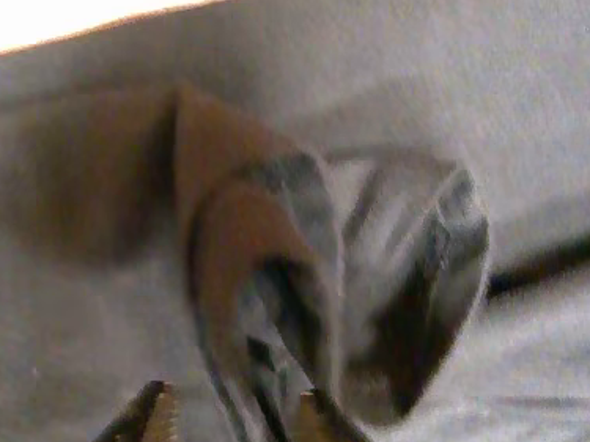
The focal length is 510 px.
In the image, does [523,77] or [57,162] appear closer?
[57,162]

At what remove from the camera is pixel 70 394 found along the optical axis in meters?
0.14

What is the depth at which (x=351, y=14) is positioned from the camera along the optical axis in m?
0.15

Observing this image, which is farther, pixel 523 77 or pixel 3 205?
pixel 523 77

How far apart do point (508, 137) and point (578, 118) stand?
0.076 ft

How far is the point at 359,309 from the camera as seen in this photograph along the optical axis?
15.4cm

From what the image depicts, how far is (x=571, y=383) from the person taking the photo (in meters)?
0.18

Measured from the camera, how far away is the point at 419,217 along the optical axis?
0.494 feet

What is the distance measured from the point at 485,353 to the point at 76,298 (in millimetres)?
125

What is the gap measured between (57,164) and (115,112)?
2.2cm

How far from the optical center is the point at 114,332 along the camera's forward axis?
144mm

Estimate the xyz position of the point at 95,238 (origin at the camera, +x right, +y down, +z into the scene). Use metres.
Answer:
(-0.056, 0.005, 0.138)

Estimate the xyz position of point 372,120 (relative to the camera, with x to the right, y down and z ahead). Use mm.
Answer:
(24, -31, 163)

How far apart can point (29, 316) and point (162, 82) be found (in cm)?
7.9

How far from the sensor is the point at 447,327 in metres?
0.15

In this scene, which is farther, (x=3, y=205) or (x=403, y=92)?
(x=403, y=92)

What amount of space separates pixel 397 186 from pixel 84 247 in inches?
3.57

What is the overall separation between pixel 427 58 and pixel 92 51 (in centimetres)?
10.1

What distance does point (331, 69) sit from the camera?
158 mm

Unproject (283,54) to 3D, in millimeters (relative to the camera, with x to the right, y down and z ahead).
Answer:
(-4, -50, 155)

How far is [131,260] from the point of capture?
14.0 centimetres
